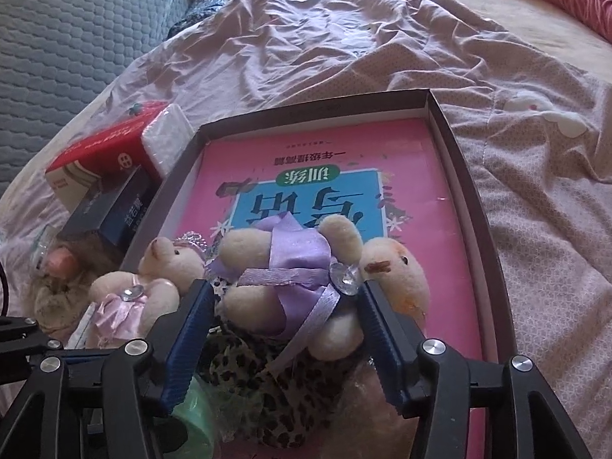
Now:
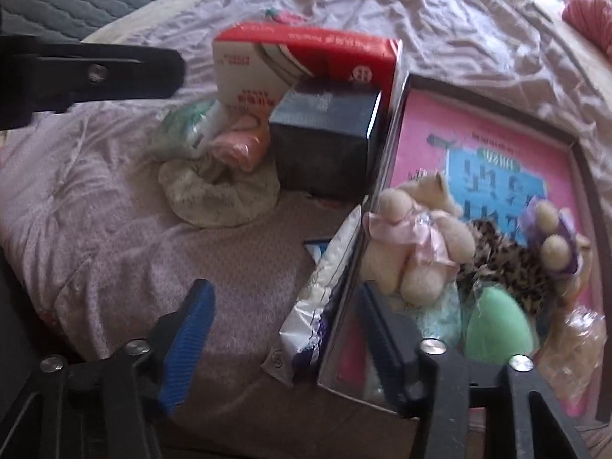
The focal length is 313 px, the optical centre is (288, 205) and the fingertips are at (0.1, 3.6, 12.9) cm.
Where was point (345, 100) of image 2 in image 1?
[104, 195]
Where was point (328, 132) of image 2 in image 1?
[80, 233]
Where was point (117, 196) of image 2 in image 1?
[17, 315]
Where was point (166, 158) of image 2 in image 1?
[34, 280]
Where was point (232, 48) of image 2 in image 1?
[54, 175]
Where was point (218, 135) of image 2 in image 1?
[48, 255]
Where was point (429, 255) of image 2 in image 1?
[108, 333]
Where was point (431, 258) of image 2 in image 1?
[109, 336]
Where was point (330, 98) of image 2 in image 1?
[96, 197]
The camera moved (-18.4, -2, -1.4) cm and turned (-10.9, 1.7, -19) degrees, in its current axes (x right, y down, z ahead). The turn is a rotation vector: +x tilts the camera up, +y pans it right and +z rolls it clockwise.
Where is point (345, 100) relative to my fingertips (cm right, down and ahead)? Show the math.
In image 1: (104, 195)
Lens distortion: too large to triangulate
Depth ~ 22.6 cm
Right of the camera ~ 4.3 cm
Down from the camera ~ -8.0 cm
From the fingertips = (right, down, depth) - fingertips = (4.3, -8.0, 22.6) - (0.1, 3.6, 12.9) = (4.2, -11.6, 9.7) cm
Is that point where the fingertips would close? no
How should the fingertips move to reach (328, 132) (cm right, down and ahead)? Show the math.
In image 1: (80, 233)
Lens distortion: too large to triangulate
Depth ~ 20.5 cm
Right of the camera = (x - centre x) * depth / focal length = (328 - 288) * 20.5 / 313 = 2.6 cm
Down from the camera = (y - centre y) * depth / focal length = (132 - 205) * 20.5 / 313 = -4.8 cm
From the fingertips = (right, down, depth) - fingertips = (2.6, -4.8, 20.5) - (0.1, 3.6, 12.9) = (2.5, -8.4, 7.6) cm
Is that point where the fingertips would close? no
